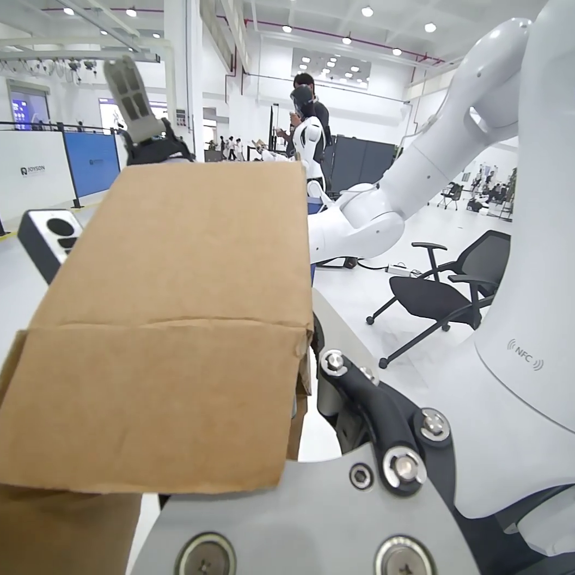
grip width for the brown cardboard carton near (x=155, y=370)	7.3 cm
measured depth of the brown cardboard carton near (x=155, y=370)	6.0 cm
